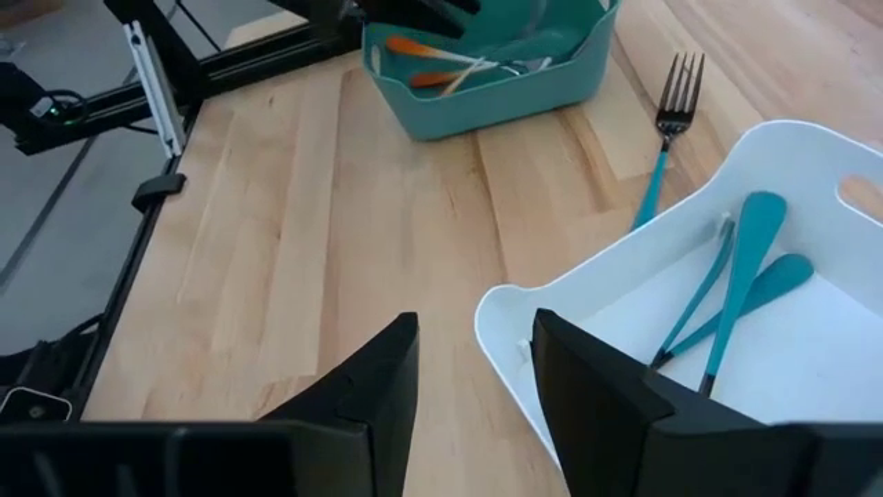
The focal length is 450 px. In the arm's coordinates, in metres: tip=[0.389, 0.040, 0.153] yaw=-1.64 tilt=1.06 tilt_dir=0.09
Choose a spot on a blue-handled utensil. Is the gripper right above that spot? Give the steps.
Blue-handled utensil: at (789, 271)
Where the gripper would land: (543, 474)
Gap right in the picture ≈ 0.150 m
Gap up in the picture ≈ 0.093 m
Picture right, in the arm's axes = (cos(yaw), sin(yaw)) = (cos(-1.64), sin(-1.64)) = (-0.069, -0.998)
Picture up, in the arm's axes = (-sin(yaw), cos(yaw)) = (0.998, -0.069)
Move = gap right * picture right + gap up * picture up = 0.150 * (-0.069, -0.998) + 0.093 * (0.998, -0.069) = (0.082, -0.156) m
New position = tip + move = (0.389, 0.040) + (0.082, -0.156) = (0.471, -0.116) m
Length of the move = sqrt(0.082^2 + (-0.156)^2) = 0.176 m
Lined up (within 0.02 m)? 0.176 >= 0.02, so no
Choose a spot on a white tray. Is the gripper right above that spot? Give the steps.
White tray: at (802, 370)
Where the gripper would land: (543, 474)
Gap right in the picture ≈ 0.135 m
Gap up in the picture ≈ 0.039 m
Picture right, in the arm's axes = (cos(yaw), sin(yaw)) = (cos(-1.64), sin(-1.64)) = (-0.069, -0.998)
Picture up, in the arm's axes = (-sin(yaw), cos(yaw)) = (0.998, -0.069)
Move = gap right * picture right + gap up * picture up = 0.135 * (-0.069, -0.998) + 0.039 * (0.998, -0.069) = (0.030, -0.137) m
New position = tip + move = (0.389, 0.040) + (0.030, -0.137) = (0.419, -0.097) m
Length of the move = sqrt(0.030^2 + (-0.137)^2) = 0.140 m
Lined up (within 0.02 m)? 0.140 >= 0.02, so no
